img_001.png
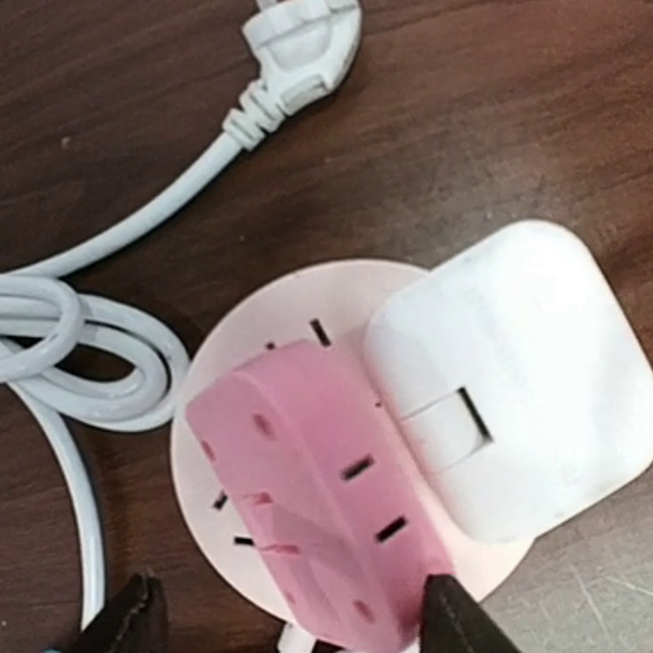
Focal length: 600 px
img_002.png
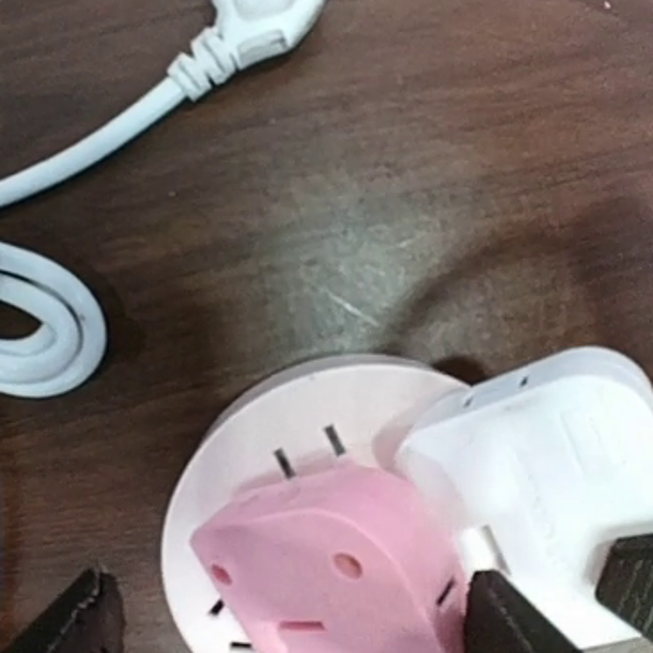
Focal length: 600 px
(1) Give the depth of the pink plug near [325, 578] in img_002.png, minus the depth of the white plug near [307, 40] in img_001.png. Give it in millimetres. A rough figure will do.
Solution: -59 millimeters
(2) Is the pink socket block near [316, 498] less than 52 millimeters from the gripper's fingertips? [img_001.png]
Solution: yes
